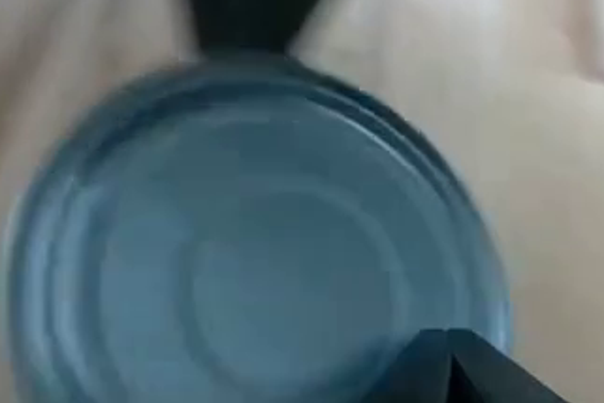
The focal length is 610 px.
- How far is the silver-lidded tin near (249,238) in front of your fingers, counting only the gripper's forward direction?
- 0.022 metres
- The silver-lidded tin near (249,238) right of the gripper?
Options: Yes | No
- No
